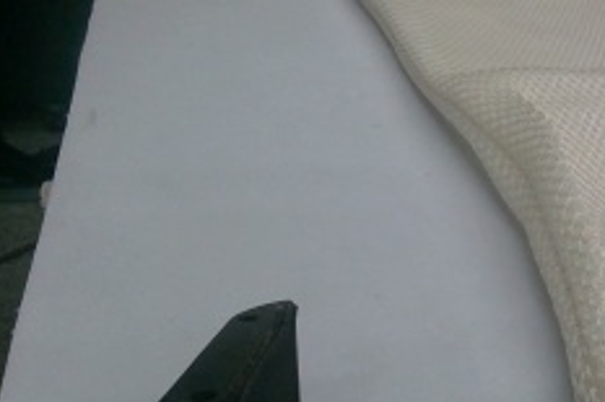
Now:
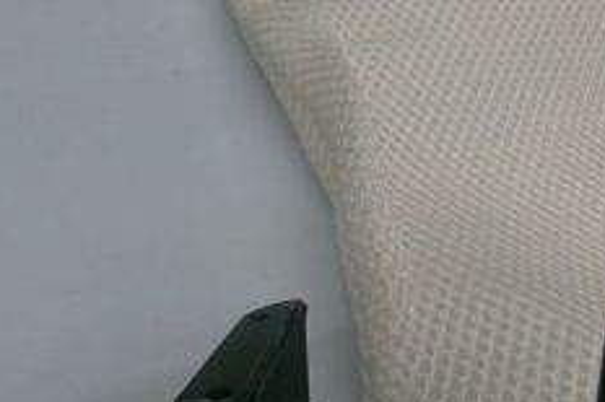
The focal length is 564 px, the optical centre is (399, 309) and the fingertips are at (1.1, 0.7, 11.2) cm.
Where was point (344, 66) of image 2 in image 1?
[533, 115]
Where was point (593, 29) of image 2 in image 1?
out of view
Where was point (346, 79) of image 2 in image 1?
[537, 125]
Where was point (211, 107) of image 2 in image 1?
[406, 150]
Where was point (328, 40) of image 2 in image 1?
[518, 97]
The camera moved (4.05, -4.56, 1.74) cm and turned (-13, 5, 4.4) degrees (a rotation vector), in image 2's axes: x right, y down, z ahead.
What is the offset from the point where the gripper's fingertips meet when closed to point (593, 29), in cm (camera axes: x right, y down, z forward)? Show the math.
In image 1: out of view, so can't triangulate
Depth by eye ≈ 22.4 cm
Right of the camera ≈ 7.8 cm
Down from the camera ≈ -11.3 cm
From the fingertips = (right, down, depth) − fingertips = (7.8, -11.3, 22.4) − (1.1, 0.7, 11.2) = (6.7, -12.0, 11.2) cm
Would the fingertips close on that exact spot? no
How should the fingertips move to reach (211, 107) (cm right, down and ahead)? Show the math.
In image 1: (406, 150)
Lens distortion: small
Corrected for the turn = (406, 150) rotated by (13, -5, -4.4) degrees = (336, 1)
Shift in x = 336 − 211 = 125 px
Pixels from centre = 336 − 399 = -63 px
Depth = (focal length × move right − pixels from centre × move ahead) ÷ shift = (564 × 4.05 − (-63) × 1.74) ÷ 125 = (2284.2 − (-109.62)) ÷ 125 = 2393.82 ÷ 125 = 19.2 cm
Right of the camera = (x − centre x) × depth ÷ focal length = (211 − 399) × 19.2 ÷ 564 = -6.4 cm
Down from the camera = (y − centre y) × depth ÷ focal length = (107 − 309) × 19.2 ÷ 564 = -6.9 cm
From the fingertips = (right, down, depth) − fingertips = (-6.4, -6.9, 19.2) − (1.1, 0.7, 11.2) = (-7.5, -7.6, 8.0) cm
Would the fingertips close on that exact spot? no
